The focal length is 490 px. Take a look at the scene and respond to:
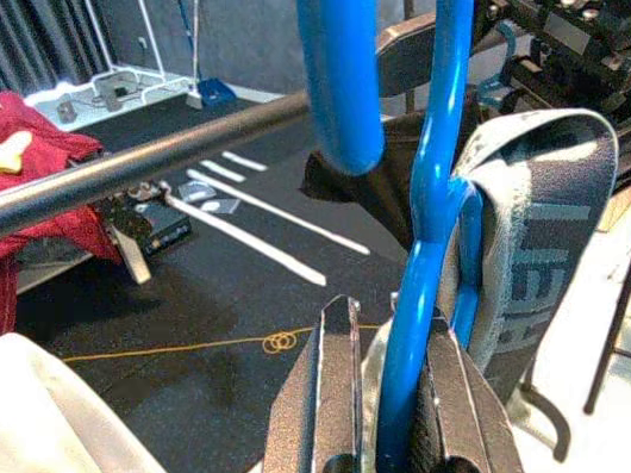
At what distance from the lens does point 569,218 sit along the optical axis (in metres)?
0.115

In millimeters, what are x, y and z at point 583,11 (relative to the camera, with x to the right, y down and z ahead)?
(89, -75, 157)

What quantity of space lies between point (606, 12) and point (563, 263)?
0.091 m

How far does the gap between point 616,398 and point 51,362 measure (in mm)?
1073

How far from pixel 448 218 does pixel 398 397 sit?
3.1 cm

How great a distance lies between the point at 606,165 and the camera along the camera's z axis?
0.114 metres

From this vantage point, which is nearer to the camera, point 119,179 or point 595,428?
point 119,179

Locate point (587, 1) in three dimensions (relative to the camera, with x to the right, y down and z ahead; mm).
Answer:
(91, -79, 157)

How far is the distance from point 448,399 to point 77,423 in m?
0.390

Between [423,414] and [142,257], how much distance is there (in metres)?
1.125

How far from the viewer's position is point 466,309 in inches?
4.20

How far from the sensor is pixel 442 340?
8.4 cm

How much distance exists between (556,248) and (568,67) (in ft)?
0.302

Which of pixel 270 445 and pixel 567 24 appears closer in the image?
pixel 270 445

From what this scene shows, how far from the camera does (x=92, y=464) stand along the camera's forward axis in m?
0.388

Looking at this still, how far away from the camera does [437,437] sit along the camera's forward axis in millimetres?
68

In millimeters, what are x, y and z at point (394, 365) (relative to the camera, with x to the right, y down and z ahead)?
(13, 21, 79)

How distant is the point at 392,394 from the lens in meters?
0.078

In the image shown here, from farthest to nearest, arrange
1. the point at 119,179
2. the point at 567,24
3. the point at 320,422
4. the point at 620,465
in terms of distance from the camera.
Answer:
1. the point at 620,465
2. the point at 119,179
3. the point at 567,24
4. the point at 320,422

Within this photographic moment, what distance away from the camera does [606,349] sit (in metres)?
0.883

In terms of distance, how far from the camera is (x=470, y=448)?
65 mm

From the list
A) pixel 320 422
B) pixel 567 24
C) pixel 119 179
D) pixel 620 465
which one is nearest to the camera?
pixel 320 422
